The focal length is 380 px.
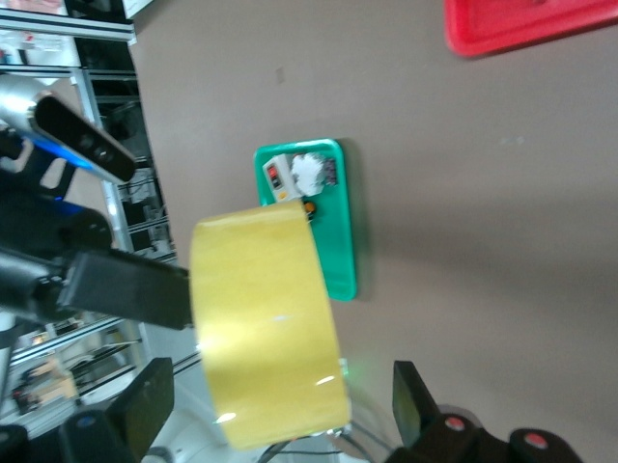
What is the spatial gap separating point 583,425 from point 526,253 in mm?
270

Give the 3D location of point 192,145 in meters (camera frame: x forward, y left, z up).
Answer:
(1.112, 0.354, 0.263)

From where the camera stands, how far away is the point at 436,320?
67.6 cm

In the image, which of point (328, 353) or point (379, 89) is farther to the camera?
point (379, 89)

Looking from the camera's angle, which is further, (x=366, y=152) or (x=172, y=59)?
(x=172, y=59)

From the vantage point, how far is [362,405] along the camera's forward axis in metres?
0.881

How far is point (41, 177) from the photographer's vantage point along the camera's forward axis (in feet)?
0.663

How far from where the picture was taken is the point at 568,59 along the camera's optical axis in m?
0.448

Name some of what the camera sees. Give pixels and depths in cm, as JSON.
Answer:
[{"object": "tape", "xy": [266, 327], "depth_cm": 13.4}]

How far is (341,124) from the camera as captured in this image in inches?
27.99

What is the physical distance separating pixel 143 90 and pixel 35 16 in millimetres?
318

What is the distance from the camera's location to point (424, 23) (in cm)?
55.4

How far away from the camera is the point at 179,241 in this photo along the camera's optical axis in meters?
1.354

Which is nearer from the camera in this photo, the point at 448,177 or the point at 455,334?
the point at 448,177

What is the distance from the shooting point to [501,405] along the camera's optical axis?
629 millimetres

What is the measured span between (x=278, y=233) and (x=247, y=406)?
66mm

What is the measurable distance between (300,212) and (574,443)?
0.658m

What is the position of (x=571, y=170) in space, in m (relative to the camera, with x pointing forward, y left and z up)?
(0.476, -0.334, 0.081)
